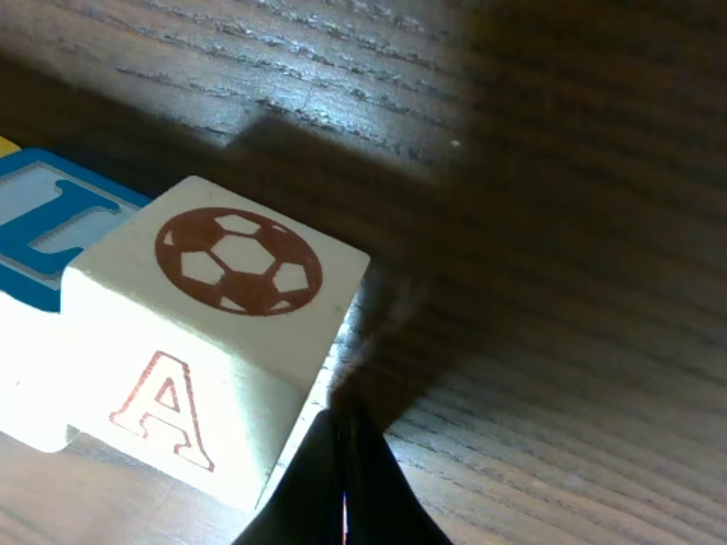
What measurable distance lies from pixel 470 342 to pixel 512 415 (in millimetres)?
17

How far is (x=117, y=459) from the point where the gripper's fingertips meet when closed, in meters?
0.067

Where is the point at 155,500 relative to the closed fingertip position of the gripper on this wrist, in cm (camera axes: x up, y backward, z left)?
(-2.7, -3.5, 5.1)

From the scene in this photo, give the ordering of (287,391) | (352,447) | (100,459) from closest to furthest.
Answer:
(287,391), (352,447), (100,459)

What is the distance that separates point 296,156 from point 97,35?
0.109 ft

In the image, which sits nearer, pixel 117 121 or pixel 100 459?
pixel 117 121

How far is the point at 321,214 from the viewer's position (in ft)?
0.243

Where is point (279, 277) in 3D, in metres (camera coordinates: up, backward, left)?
(-0.001, -0.066, 0.011)

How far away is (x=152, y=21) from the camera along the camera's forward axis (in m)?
0.065

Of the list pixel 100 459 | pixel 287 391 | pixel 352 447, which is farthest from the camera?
pixel 100 459

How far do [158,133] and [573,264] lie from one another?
0.064 m

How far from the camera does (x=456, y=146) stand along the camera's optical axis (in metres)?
0.065

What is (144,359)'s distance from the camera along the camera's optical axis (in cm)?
5.9

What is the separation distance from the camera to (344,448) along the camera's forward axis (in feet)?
0.262

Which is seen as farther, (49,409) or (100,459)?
(100,459)

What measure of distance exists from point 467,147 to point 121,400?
56mm

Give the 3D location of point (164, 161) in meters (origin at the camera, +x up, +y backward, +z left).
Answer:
(0.017, -0.075, 0.031)

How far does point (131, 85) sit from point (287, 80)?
0.081 ft

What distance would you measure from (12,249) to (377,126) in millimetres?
52

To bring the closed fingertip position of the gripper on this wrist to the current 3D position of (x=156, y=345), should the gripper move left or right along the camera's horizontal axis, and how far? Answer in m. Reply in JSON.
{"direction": "left", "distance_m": 0.020}

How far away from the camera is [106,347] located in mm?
59

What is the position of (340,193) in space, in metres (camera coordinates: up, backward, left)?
(0.012, -0.072, 0.003)

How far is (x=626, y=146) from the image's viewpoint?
6.0cm

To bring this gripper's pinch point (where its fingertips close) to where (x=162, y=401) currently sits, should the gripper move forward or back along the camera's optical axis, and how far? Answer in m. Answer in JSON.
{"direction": "back", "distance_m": 0.033}

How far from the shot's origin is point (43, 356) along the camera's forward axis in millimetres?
63

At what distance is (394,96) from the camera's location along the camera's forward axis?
6.3 cm

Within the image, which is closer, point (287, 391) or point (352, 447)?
point (287, 391)
